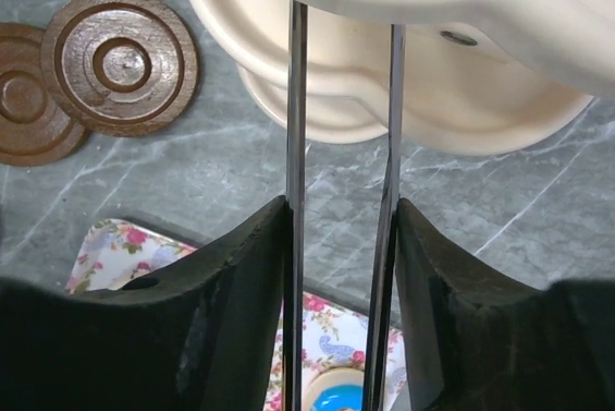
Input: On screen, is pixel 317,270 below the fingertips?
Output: yes
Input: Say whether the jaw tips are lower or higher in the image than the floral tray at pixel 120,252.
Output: higher
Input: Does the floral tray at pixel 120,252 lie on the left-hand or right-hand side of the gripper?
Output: left
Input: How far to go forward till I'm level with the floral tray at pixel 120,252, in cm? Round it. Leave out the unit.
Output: 8
